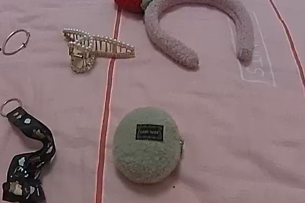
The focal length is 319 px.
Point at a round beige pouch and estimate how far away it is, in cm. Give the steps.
Location: (148, 151)
Endpoints: (147, 107), (147, 185)
Span in the image = 185 - 107 = 78 px
True span ~ 7.4 cm
Distance from the camera = focal length * true span / span in the image = 319 * 7.4 / 78 = 30.3 cm
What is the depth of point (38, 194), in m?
0.29
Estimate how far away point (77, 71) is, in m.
0.39
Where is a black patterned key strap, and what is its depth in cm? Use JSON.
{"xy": [29, 161], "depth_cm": 30.3}
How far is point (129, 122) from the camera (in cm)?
30.0
